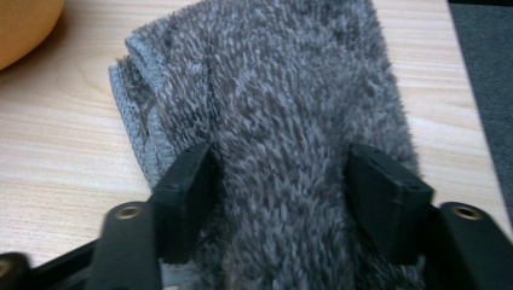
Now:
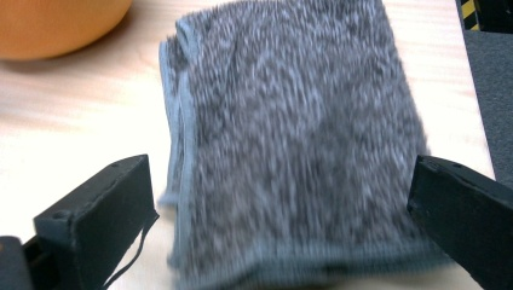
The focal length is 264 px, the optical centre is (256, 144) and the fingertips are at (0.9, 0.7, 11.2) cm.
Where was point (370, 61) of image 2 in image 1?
[361, 79]
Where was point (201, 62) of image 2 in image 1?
[170, 95]
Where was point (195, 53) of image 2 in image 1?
[159, 83]
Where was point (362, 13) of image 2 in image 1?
[350, 18]
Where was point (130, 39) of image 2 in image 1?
[67, 53]
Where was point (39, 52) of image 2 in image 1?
out of view
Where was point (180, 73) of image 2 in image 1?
[145, 107]
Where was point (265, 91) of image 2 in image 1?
[250, 131]
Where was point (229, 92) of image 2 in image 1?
[214, 130]
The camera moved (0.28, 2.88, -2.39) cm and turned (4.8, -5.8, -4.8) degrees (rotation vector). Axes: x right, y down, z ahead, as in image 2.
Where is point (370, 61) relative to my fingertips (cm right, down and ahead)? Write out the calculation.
Same point in image 1: (361, 79)
Lens distortion: small
Corrected for the turn = (361, 79) rotated by (-4.8, 5.8, 4.8) degrees = (396, 110)
Parallax in y = 110 − 61 = 49 px
Pixels from centre = 110 − 144 = -34 px
Depth = (focal length × move down − pixels from centre × move ahead) ÷ parallax = (264 × 2.88 − (-34) × (-2.39)) ÷ 49 = (760.32 − 81.26) ÷ 49 = 679.06 ÷ 49 = 13.9 cm
Right of the camera ≈ 6.1 cm
Down from the camera ≈ -4.5 cm
From the fingertips = (right, down, depth) − fingertips = (6.1, -4.5, 13.9) − (0.9, 0.7, 11.2) = (5.2, -5.2, 2.7) cm
Between the fingers? no
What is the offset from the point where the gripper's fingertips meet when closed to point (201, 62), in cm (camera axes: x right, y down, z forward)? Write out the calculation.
Same point in image 1: (170, 95)
Lens distortion: small
Corrected for the turn = (170, 95) rotated by (-4.8, 5.8, 4.8) degrees = (203, 113)
Parallax in y = 113 − 62 = 51 px
Pixels from centre = 113 − 144 = -31 px
Depth = (focal length × move down − pixels from centre × move ahead) ÷ parallax = (264 × 2.88 − (-31) × (-2.39)) ÷ 51 = (760.32 − 74.09) ÷ 51 = 686.23 ÷ 51 = 13.5 cm
Right of the camera = (x − centre x) × depth ÷ focal length = (201 − 256) × 13.5 ÷ 264 = -2.8 cm
Down from the camera = (y − centre y) × depth ÷ focal length = (62 − 144) × 13.5 ÷ 264 = -4.2 cm
From the fingertips = (right, down, depth) − fingertips = (-2.8, -4.2, 13.5) − (0.9, 0.7, 11.2) = (-3.7, -4.9, 2.3) cm
Between the fingers? no
